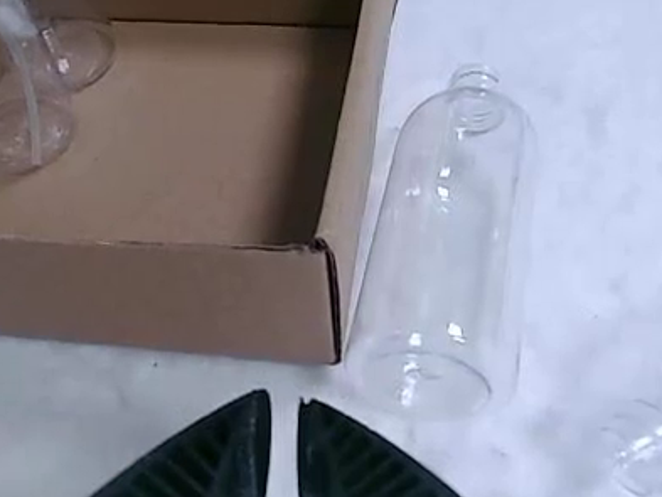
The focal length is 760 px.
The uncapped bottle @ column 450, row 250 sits 23.9 centimetres from the camera.
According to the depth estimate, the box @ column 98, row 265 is 18.2 centimetres from the camera.
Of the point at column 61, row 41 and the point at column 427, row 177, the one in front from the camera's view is the point at column 427, row 177.
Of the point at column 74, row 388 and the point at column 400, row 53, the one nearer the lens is the point at column 74, row 388.
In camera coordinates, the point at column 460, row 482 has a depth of 19.5 centimetres.
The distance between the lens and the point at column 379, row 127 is 28.0 centimetres.
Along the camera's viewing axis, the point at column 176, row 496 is 10.5 centimetres out.
